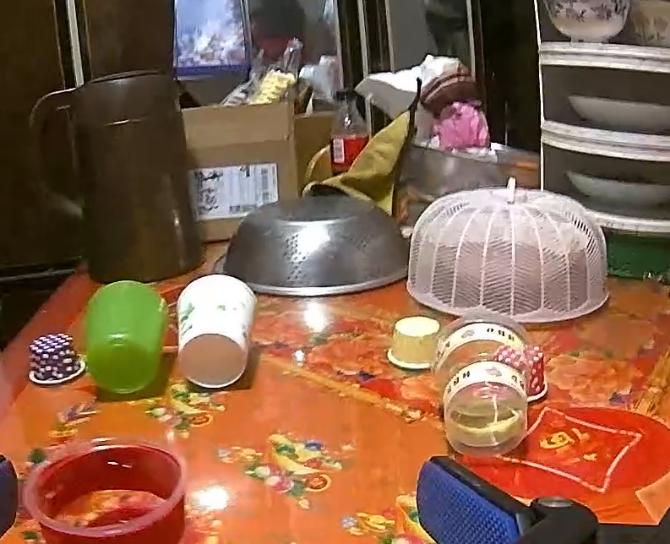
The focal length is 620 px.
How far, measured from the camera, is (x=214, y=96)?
48.88 inches

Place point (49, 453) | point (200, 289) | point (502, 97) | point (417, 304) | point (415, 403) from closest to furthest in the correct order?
point (49, 453) < point (415, 403) < point (200, 289) < point (417, 304) < point (502, 97)

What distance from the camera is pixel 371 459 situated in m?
0.40

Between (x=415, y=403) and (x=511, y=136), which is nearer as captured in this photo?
(x=415, y=403)

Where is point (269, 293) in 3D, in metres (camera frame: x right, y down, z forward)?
(-0.071, 0.024, 0.689)

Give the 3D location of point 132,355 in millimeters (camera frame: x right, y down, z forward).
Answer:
(-153, 63, 457)

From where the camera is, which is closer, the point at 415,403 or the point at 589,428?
the point at 589,428

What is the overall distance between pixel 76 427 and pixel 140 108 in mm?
419

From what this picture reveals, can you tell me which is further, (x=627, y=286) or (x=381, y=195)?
(x=381, y=195)

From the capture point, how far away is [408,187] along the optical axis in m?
0.92

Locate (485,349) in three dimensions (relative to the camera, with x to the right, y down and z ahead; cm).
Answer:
(9.8, 4.8, 39.6)

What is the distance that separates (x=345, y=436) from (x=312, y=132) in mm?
602

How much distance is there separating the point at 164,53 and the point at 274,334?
2.981ft

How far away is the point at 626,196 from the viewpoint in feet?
2.35

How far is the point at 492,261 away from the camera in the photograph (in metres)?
0.58

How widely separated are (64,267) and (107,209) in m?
0.73

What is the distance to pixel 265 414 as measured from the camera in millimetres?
449

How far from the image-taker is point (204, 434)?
0.43 m

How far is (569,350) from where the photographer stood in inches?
20.87

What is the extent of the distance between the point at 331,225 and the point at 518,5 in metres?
0.97

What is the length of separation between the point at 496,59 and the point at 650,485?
4.030 feet

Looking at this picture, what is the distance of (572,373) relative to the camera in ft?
1.62

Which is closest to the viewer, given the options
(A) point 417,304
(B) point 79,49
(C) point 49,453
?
(C) point 49,453
